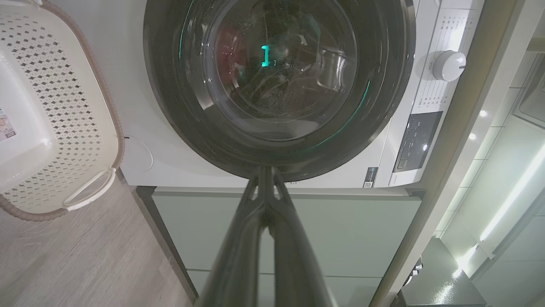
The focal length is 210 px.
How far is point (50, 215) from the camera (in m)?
0.294
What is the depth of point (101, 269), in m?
0.544
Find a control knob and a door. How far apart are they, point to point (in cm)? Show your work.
Control knob: pixel (446, 65), depth ≈ 37.9 cm
Door: pixel (382, 85), depth ≈ 38.9 cm
Gap in the image plane ≈ 12.3 cm
Depth gap = 38.9 - 37.9 = 1.0 cm
Total distance = √(gap in the image plane² + depth gap²) = √(12.3² + 1.0²) = 12.3 cm
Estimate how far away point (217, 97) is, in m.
0.461
